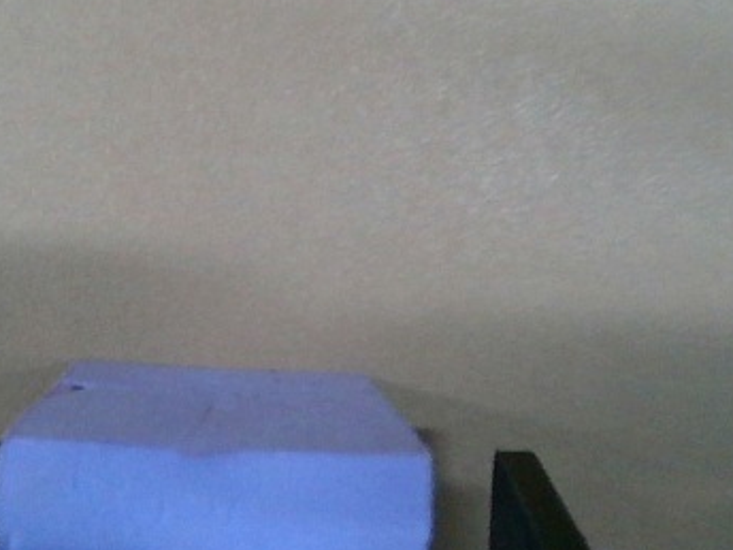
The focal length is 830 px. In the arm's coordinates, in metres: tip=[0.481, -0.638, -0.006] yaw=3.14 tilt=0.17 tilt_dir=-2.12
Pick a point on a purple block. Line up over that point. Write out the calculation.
Purple block: pixel (216, 523)
Going straight down, the gripper lands at: (251, 492)
Offset right in the image ≈ -0.006 m
Offset up in the image ≈ 0.013 m (as if seen from straight overhead; perspective puts the point's pixel below the landing spot)
Image right, in the arm's axes = (cos(yaw), sin(yaw)) = (cos(3.14), sin(3.14)) = (-1.000, 0.002)
Image up, in the arm's axes = (-sin(yaw), cos(yaw)) = (-0.002, -1.000)
Move = offset right × image right + offset up × image up = -0.006 × (-1.000, 0.002) + 0.013 × (-0.002, -1.000) = (0.006, -0.013) m
Goal = tip + move = (0.481, -0.638) + (0.006, -0.013) = (0.487, -0.651) m
Length of the move = √(0.006² + (-0.013)²) = 0.014 m
Lined up before moving (within 0.02 m)? 0.014 < 0.02, so yes
